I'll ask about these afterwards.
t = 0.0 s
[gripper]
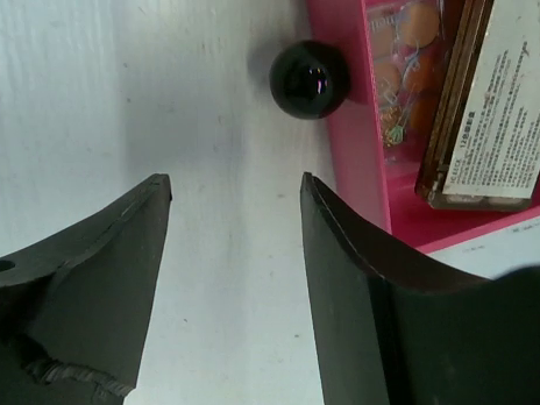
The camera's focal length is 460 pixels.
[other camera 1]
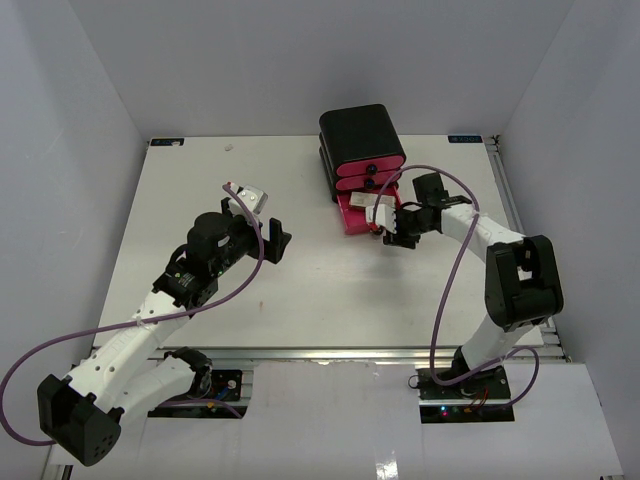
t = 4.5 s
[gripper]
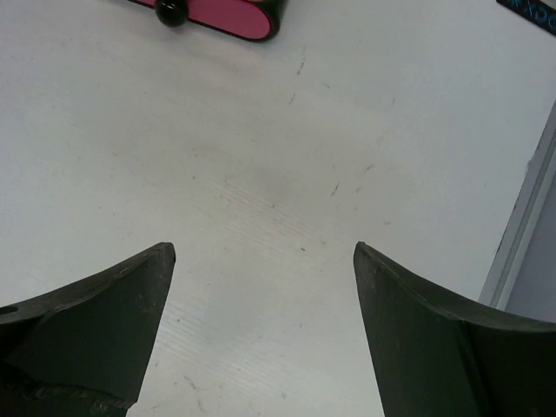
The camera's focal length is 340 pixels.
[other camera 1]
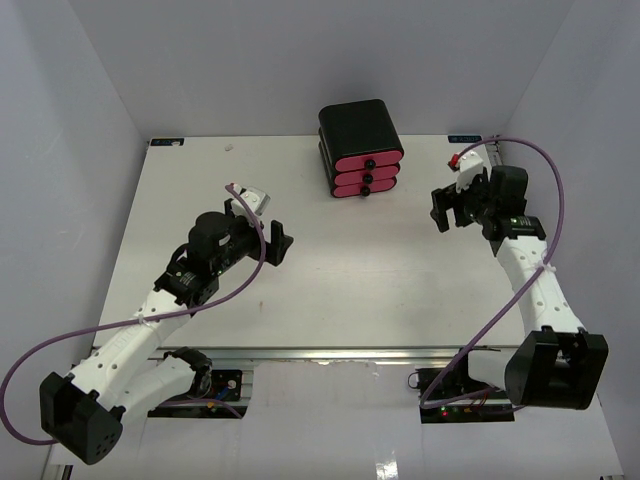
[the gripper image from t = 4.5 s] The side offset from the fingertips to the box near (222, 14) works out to 4.7 cm left.
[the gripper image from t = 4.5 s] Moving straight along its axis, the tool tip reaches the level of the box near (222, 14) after 25.8 cm.
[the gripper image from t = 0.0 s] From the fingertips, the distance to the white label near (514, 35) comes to 12.0 cm.
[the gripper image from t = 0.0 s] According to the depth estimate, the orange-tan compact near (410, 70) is 19.8 cm from the camera.
